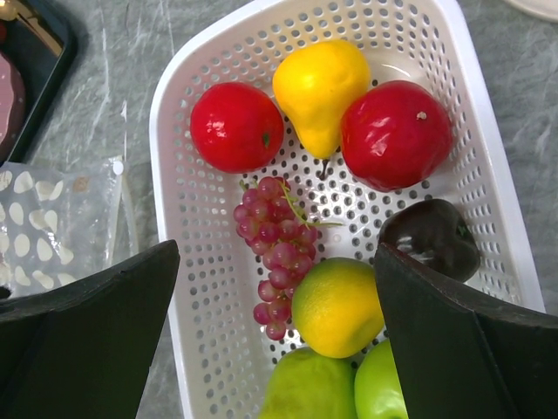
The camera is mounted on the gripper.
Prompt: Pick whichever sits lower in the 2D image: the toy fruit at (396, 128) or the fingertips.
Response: the fingertips

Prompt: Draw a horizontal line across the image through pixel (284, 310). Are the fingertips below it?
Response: no

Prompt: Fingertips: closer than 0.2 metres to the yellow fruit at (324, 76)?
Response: yes

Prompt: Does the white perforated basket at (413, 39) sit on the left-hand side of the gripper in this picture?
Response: no

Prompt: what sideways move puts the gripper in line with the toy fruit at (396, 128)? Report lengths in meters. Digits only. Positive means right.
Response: 0.074

